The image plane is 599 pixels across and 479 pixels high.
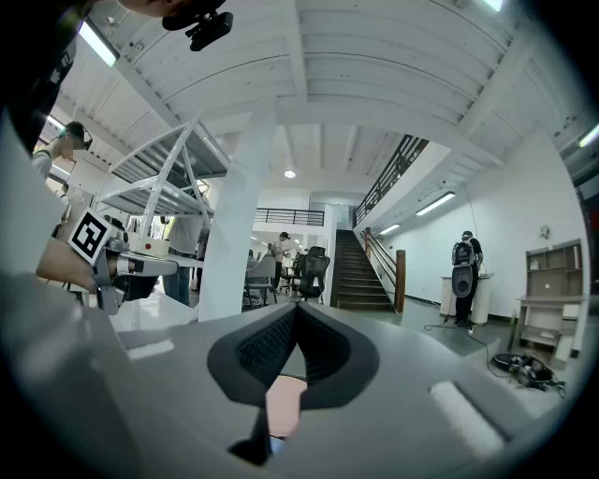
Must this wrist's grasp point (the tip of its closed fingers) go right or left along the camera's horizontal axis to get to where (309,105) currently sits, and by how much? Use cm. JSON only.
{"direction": "right", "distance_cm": 10.3}

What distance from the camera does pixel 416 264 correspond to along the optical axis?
334.0 cm

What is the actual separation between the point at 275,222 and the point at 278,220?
0.589 ft

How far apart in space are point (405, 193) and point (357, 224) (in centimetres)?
395.7

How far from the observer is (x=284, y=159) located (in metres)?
6.586

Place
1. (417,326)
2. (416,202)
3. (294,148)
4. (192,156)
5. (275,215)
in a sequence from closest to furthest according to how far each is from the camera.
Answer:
1. (192,156)
2. (417,326)
3. (416,202)
4. (294,148)
5. (275,215)

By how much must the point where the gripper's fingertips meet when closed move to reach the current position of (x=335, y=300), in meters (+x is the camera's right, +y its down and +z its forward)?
(0.668, 1.185, 2.338)

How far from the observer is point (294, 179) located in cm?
747.9

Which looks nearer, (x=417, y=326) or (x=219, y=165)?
(x=219, y=165)

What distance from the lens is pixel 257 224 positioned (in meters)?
6.940

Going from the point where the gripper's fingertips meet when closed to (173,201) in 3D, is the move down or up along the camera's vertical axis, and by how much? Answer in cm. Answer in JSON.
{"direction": "up", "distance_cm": 30.1}

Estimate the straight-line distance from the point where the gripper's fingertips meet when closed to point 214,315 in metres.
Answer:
0.992

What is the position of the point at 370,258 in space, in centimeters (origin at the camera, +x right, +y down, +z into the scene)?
(239.2, 83.4, 449.5)

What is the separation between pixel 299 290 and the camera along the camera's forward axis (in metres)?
2.211

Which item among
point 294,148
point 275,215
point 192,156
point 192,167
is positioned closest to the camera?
point 192,156

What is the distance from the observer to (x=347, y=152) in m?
5.930

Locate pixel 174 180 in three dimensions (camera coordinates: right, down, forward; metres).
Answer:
(-0.888, -0.384, 0.771)

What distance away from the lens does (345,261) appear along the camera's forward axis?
4.044 metres

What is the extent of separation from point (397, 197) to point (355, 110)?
230.7 centimetres

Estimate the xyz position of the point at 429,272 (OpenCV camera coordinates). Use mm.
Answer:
(3304, 986, 2809)

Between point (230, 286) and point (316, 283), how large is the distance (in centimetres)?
160.5

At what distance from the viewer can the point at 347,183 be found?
23.575 ft

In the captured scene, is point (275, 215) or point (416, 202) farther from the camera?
point (275, 215)

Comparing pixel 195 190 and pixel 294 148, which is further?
pixel 294 148

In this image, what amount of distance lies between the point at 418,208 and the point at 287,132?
5.516 metres

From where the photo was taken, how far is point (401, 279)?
2.371 meters

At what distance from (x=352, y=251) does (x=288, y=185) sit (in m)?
4.896
